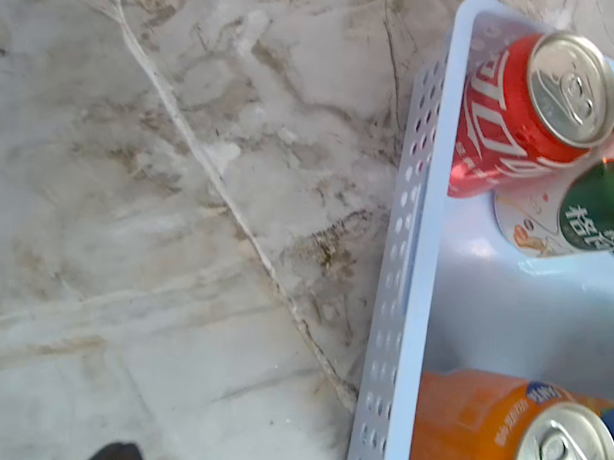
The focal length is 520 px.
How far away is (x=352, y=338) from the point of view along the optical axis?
30.1 cm

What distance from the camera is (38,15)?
0.908ft

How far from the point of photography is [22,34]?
27.5cm

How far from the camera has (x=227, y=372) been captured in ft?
0.931

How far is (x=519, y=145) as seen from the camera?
8.90 inches

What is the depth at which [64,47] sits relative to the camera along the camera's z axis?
279 mm

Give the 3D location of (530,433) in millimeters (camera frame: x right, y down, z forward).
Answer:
(88, 74, 198)

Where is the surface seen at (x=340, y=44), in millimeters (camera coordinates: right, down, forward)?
(22, -110, 317)

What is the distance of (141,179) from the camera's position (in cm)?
28.2

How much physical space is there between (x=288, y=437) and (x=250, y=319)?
0.061 metres

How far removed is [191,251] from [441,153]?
13.7cm

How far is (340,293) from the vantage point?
302mm

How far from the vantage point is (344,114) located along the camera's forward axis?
313 millimetres

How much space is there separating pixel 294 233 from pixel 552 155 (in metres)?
0.145

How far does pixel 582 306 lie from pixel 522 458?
0.185 m

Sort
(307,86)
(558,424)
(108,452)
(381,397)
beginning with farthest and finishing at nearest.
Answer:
(307,86), (381,397), (558,424), (108,452)

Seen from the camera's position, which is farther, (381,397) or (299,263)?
(299,263)

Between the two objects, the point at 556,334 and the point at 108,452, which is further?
the point at 556,334

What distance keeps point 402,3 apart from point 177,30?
14.5cm

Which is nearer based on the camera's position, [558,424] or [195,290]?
[558,424]

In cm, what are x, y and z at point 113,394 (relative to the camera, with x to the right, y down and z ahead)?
(-8.7, 7.0, 27.0)

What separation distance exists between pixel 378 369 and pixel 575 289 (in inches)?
6.56

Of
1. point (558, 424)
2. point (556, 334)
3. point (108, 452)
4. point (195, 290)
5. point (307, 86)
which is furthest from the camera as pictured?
point (556, 334)
